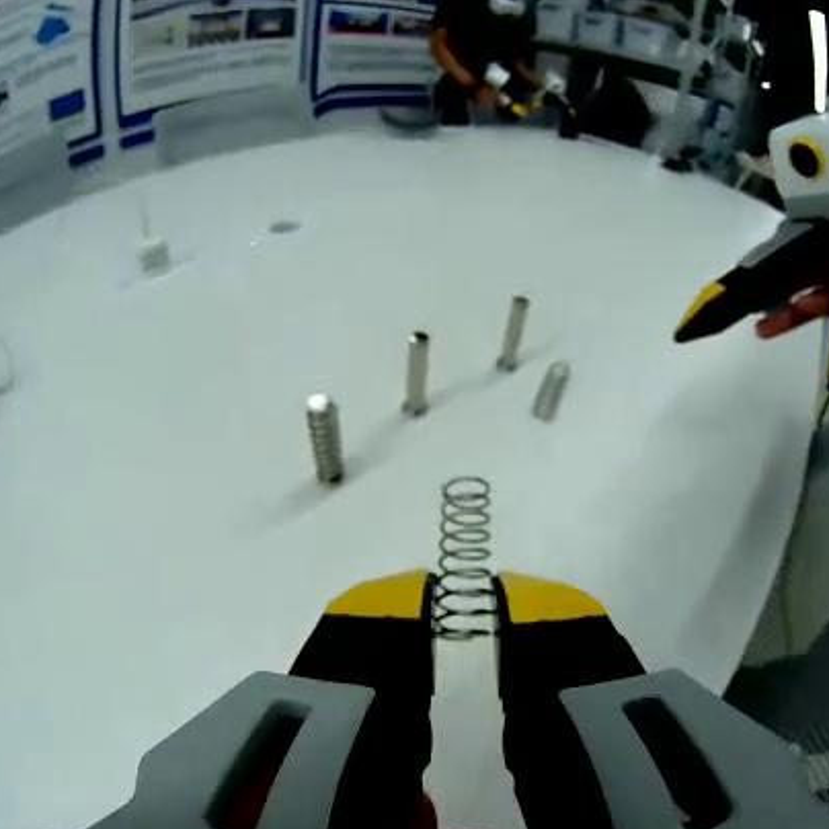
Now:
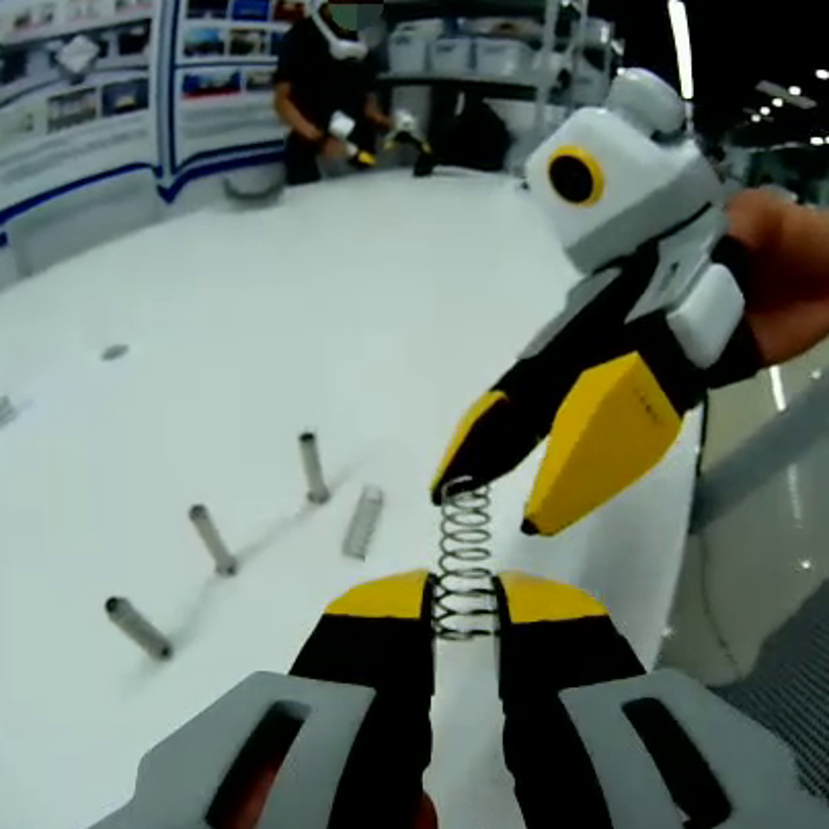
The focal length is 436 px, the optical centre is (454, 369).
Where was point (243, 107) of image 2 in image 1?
[388, 49]
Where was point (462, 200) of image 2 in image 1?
[612, 164]
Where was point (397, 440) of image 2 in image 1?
[575, 336]
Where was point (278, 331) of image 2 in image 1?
[455, 234]
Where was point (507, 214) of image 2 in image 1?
[656, 185]
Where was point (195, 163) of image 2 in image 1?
[337, 94]
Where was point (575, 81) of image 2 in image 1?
[716, 74]
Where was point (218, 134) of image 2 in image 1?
[362, 70]
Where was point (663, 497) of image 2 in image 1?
[791, 437]
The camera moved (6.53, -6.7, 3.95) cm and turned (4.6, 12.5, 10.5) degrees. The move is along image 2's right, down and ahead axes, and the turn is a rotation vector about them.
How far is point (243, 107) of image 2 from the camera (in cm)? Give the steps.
Match in image 1: (388, 49)
Lens distortion: too large to triangulate
Estimated depth ≈ 190.1 cm
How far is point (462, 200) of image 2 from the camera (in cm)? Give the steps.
Match in image 1: (612, 164)
Lens distortion: too large to triangulate
Estimated depth ≈ 115.7 cm
